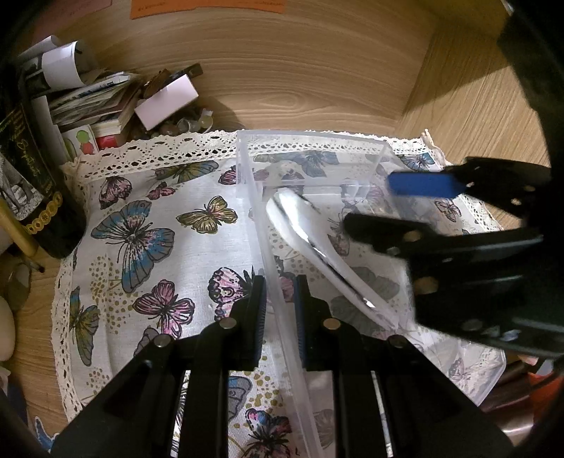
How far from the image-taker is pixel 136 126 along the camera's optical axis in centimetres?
19.4

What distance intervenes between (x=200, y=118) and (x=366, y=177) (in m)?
0.214

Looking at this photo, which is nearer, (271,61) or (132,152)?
(132,152)

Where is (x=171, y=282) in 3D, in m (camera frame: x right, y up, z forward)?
(-0.088, -0.043, 0.152)

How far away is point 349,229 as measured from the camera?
121 millimetres

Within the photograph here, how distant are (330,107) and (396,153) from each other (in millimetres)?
148

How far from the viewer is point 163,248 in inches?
6.61

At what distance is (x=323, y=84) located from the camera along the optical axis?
303mm

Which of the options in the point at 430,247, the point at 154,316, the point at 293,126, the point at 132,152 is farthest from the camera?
the point at 293,126

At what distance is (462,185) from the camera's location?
0.324ft

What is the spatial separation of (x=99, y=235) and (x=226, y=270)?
136 mm

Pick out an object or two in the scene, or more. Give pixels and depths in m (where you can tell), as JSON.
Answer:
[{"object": "dark wine bottle", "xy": [34, 176]}, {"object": "wooden desk", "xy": [317, 81], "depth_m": 0.298}]

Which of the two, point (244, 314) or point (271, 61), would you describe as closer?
point (244, 314)

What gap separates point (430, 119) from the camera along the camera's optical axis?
328 millimetres

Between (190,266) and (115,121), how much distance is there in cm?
16.9

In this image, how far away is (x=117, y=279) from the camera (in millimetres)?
141

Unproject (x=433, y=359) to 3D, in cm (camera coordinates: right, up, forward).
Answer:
(14.4, -12.5, 13.9)

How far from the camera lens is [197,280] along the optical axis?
0.519ft
